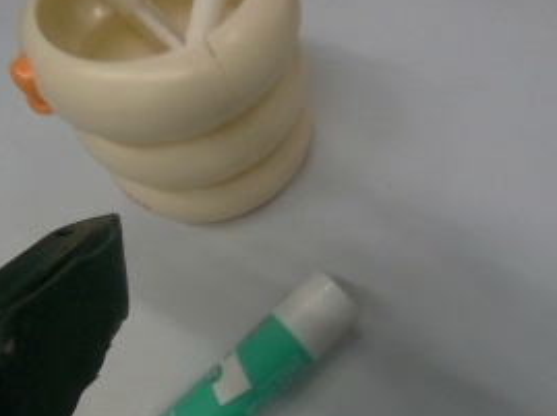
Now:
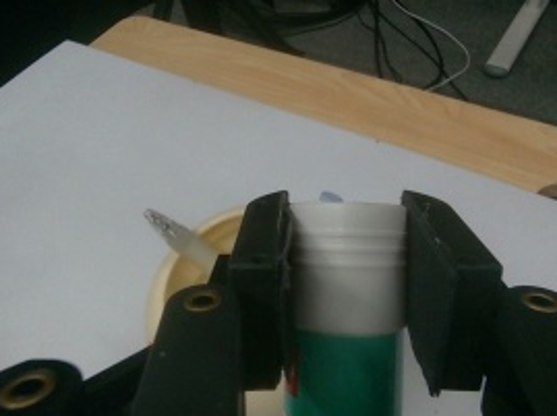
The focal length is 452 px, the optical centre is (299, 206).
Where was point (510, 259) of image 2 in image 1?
[479, 37]
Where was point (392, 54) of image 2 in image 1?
out of view
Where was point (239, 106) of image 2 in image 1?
out of view
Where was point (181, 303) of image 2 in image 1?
on the gripper
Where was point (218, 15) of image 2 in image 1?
out of view
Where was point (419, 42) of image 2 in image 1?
out of view
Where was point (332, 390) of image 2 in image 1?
moved
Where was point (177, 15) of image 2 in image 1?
out of view
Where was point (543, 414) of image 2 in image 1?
on the gripper
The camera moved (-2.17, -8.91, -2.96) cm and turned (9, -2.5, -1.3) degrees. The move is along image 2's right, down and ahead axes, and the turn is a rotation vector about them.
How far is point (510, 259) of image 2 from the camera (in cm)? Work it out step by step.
Match in image 1: (479, 37)
Lens distortion: small
With the camera's turn undone = (479, 37) rotated by (-9, 2.5, 1.3) degrees = (497, 116)
Disparity in y = 116 - 259 = -143 px
Pixels from centre = 116 - 206 = -90 px
Depth = (focal length × move down - pixels from centre × move ahead) / disparity = (452 × (-8.91) - (-90) × (-2.96)) / (-143) = (-4027.32 - 266.4) / (-143) = -4293.72 / (-143) = 30.0 cm
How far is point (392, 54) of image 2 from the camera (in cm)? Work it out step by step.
Match in image 1: out of view, so can't triangulate
Depth ≈ 146.5 cm
